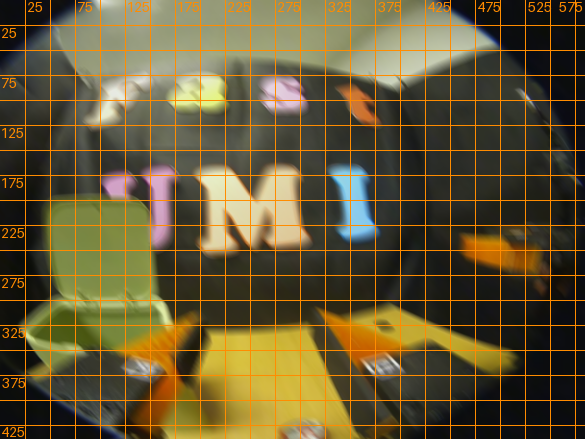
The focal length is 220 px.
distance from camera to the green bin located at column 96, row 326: 8 inches
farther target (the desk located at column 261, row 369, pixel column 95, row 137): pixel column 95, row 137
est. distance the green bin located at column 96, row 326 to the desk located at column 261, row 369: 16 inches
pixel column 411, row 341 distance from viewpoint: 18 inches
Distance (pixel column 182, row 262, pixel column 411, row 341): 30 inches
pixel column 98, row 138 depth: 20 inches
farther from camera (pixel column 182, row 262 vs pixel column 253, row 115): pixel column 253, row 115
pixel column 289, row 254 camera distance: 27 inches
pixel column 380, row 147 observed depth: 32 inches
